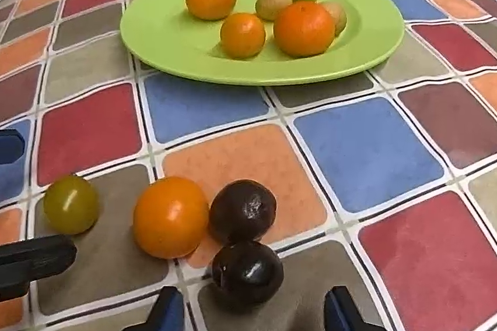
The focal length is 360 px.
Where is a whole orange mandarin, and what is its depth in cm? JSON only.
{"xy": [305, 28], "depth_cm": 20.5}
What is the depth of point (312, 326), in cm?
13.7
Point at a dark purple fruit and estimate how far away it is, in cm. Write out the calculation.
Position in the image: (243, 210)
Endpoints: (209, 216), (276, 205)
Apparent size = sqrt((276 - 209)^2 + (216 - 205)^2) = 68 px
True size: about 2.8 cm
Depth = focal length * true size / apparent size = 360 * 2.8 / 68 = 14.8 cm
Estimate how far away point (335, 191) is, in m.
0.17
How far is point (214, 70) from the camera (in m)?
0.20
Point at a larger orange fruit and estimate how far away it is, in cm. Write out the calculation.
Position in the image: (172, 210)
Endpoints: (170, 176), (170, 258)
Apparent size = 258 - 176 = 82 px
True size: about 3.3 cm
Depth = focal length * true size / apparent size = 360 * 3.3 / 82 = 14.5 cm
